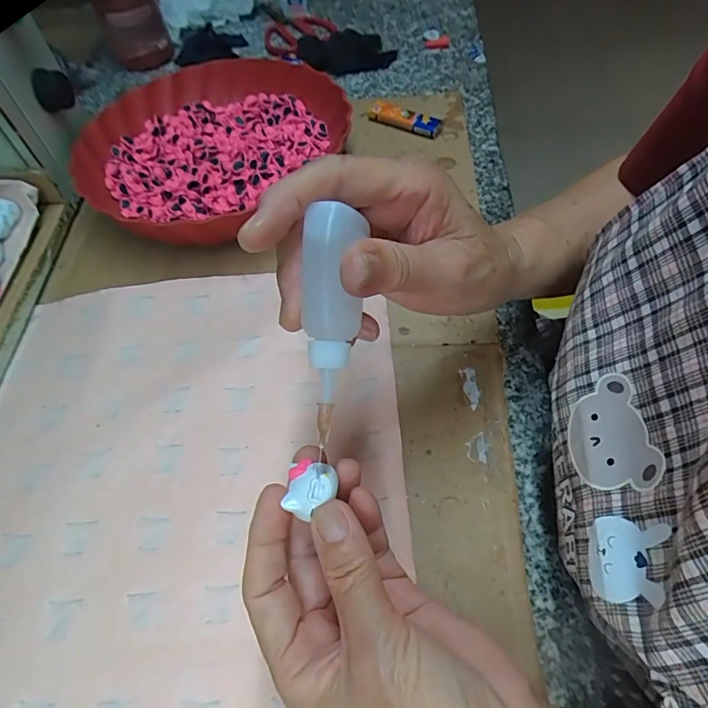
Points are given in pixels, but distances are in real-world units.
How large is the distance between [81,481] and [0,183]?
0.28m

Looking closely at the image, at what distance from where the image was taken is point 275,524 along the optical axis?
0.19 metres

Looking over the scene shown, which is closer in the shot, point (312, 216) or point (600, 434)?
point (312, 216)

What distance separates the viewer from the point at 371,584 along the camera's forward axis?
170 mm

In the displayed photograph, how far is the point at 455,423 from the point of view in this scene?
30.1 centimetres

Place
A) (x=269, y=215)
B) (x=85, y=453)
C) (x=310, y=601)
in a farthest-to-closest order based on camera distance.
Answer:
1. (x=85, y=453)
2. (x=310, y=601)
3. (x=269, y=215)

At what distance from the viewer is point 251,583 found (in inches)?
7.32

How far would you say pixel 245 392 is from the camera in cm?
32.9

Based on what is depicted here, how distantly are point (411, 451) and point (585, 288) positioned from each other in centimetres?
13.8

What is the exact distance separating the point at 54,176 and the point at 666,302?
47.2 centimetres

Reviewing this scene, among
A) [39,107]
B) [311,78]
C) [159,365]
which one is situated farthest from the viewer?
[311,78]

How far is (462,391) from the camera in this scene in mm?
312

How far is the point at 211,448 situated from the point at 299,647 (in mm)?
158

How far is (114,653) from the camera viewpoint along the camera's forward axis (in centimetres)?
24.5

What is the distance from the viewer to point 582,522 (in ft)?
0.65

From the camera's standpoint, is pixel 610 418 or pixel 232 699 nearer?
pixel 610 418

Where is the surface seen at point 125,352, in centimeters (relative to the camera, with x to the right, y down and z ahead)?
(-17.1, 0.0, 36.1)

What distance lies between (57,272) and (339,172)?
1.139 feet

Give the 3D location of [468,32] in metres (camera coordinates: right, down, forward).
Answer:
(0.147, -0.408, 0.609)

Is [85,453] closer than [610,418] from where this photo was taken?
No

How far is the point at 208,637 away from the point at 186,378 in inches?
6.53

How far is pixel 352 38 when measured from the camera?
58.8 centimetres

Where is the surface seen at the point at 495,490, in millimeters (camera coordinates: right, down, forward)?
(85, 82, 274)
